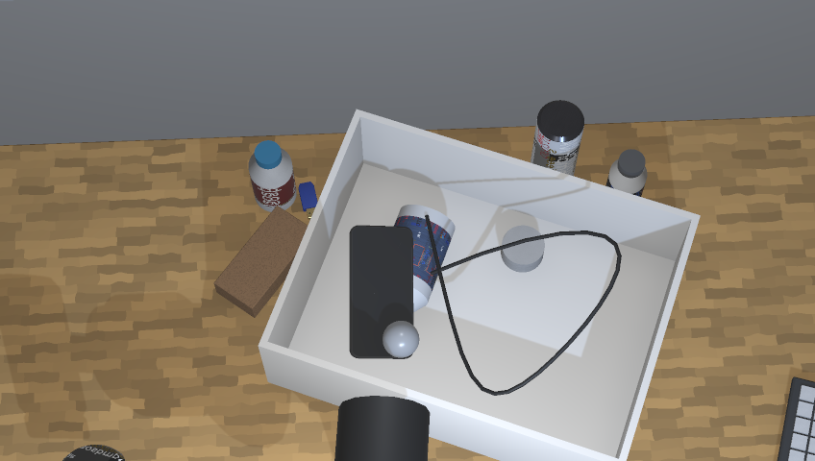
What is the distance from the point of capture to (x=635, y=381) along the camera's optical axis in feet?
5.667

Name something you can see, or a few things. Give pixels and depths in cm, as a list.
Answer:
- plug [308, 198]: 181.5 cm
- ball [401, 339]: 164.4 cm

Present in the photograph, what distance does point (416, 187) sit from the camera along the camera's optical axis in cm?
182.7

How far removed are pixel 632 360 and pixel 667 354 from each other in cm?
4.1

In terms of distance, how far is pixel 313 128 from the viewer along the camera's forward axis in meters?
2.604

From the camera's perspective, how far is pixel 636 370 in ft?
5.685

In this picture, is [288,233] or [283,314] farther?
[288,233]

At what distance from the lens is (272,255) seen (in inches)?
69.36

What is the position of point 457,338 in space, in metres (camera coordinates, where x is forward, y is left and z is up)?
(1.636, -0.054, -0.115)

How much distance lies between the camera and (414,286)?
170.8cm

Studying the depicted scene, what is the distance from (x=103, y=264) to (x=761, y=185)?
0.780m

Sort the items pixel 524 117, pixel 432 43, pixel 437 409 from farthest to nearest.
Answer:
pixel 524 117 > pixel 432 43 > pixel 437 409

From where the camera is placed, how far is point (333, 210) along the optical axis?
5.737 ft

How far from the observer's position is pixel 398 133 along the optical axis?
68.48 inches

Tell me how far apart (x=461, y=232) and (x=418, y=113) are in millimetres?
795

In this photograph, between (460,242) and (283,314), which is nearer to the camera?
(283,314)

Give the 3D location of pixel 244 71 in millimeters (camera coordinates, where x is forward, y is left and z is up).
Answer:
(2422, 256, 250)

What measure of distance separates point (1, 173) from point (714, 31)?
1.117 meters
